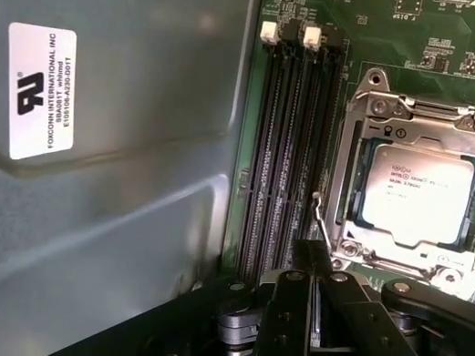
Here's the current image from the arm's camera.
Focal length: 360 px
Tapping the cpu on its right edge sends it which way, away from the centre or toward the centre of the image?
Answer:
toward the centre
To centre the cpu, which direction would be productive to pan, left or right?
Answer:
right
